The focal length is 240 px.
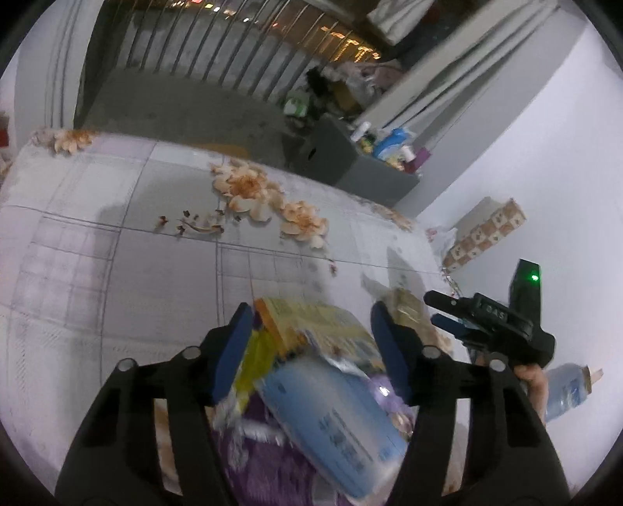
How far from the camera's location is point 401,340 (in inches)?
3.27

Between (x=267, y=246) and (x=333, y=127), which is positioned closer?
(x=267, y=246)

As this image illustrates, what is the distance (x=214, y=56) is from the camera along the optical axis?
4.417ft

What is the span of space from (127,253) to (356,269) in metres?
0.27

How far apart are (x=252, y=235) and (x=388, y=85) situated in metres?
1.32

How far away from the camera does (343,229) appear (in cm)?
34.5

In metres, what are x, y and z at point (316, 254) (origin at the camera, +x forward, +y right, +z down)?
(0.288, 0.004, 0.008)

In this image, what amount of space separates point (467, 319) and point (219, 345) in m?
0.24

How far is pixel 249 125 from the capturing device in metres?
1.40

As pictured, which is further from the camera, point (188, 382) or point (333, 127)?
point (333, 127)

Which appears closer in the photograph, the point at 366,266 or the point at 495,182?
the point at 366,266

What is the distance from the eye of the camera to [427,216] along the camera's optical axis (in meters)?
1.39

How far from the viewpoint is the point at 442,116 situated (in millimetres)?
1186

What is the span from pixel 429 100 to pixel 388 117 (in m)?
0.29

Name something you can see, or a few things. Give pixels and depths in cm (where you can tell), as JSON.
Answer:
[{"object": "yellow-orange packet", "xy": [315, 319]}, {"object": "flowered table", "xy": [117, 273], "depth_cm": 14.5}, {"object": "metal railing", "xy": [218, 51]}, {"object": "water jug", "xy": [565, 389]}, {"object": "grey cabinet", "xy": [362, 167], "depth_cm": 95.9}, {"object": "purple packet", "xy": [249, 463]}]

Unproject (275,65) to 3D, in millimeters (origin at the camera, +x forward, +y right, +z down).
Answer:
(1586, -328, -1560)

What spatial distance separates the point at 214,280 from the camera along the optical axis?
0.647 feet

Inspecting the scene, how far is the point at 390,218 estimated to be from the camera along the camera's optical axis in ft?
1.47
